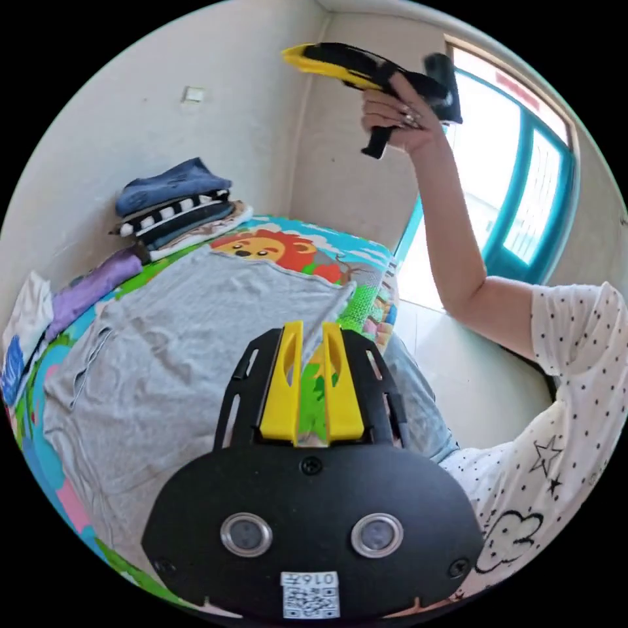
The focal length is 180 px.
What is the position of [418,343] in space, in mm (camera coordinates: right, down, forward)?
(893, 207, 1486)

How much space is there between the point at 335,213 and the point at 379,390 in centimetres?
179.5

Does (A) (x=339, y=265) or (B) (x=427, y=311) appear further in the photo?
(B) (x=427, y=311)

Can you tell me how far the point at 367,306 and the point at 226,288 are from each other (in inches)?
13.45

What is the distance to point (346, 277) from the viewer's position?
50.4 centimetres

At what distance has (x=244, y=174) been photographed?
3.323 ft

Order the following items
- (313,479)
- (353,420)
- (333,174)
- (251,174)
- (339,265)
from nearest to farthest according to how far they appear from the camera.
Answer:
(313,479) → (353,420) → (339,265) → (251,174) → (333,174)

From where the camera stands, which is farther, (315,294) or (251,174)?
(251,174)

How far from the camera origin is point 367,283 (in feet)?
1.65

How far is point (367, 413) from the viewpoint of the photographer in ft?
0.22

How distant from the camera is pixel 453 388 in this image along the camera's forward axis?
1.14 m

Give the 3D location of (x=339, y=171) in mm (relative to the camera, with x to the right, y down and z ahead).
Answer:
(190, -1279, 1272)

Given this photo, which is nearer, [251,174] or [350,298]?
[350,298]

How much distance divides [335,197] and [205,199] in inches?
49.97

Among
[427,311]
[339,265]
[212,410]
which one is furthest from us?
[427,311]

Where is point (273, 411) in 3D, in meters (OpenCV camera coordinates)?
(-0.018, 0.036, 0.067)

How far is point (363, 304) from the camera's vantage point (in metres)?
0.43

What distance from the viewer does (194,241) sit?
0.58m

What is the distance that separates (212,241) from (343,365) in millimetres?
763

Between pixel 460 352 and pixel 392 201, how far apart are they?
1511mm

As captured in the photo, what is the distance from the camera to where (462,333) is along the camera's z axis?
164.3cm

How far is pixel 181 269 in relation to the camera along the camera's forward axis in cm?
46.1

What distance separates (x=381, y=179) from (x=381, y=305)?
139.3 cm
